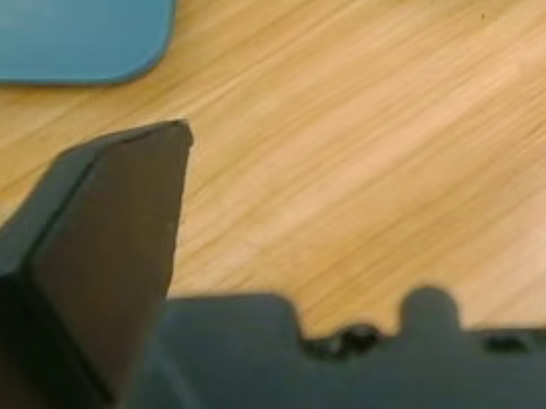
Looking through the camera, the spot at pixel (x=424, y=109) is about 32.4 cm away.
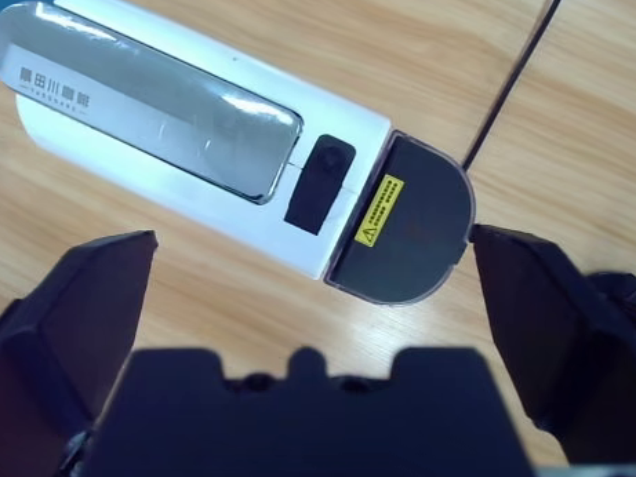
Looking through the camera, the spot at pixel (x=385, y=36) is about 41.6 cm away.
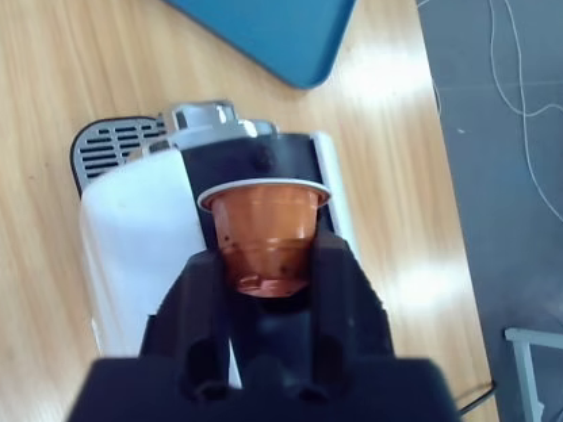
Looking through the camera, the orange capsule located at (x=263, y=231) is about 10.4 cm away.
